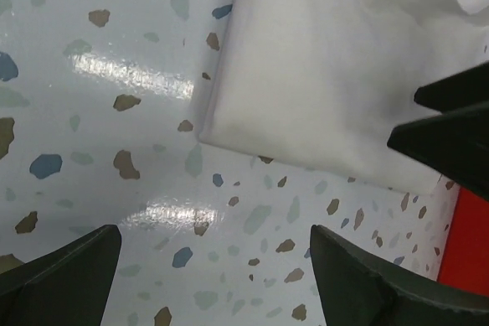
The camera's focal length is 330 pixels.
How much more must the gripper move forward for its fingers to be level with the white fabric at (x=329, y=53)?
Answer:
12.2 cm.
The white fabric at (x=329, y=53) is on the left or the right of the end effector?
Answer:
Right.
